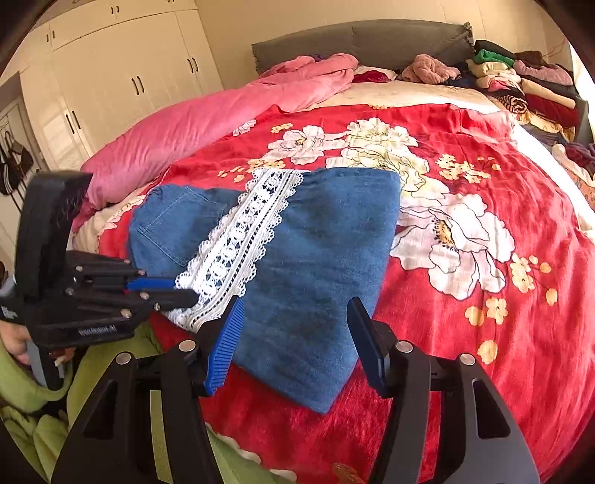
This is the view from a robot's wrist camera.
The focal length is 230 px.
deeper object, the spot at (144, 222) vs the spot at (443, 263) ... the spot at (144, 222)
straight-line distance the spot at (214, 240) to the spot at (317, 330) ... 13.6 centimeters
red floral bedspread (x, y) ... (483, 328)
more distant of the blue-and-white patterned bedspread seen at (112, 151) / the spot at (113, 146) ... can't see any blue-and-white patterned bedspread
